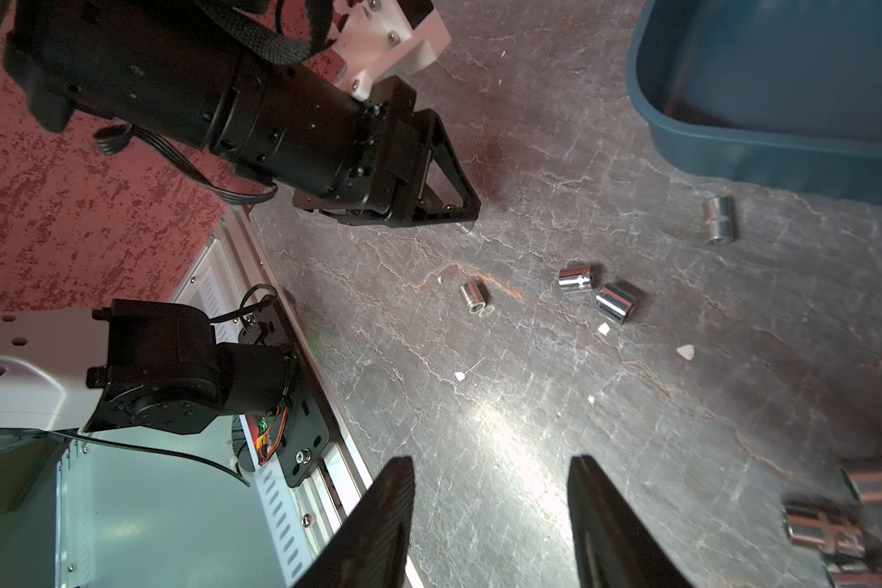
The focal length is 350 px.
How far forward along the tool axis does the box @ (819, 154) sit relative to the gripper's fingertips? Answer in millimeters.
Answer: 94mm.
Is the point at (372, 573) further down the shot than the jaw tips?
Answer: Yes.
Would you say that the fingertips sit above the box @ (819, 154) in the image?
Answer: No.
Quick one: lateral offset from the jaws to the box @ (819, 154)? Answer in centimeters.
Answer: 14.4cm right.
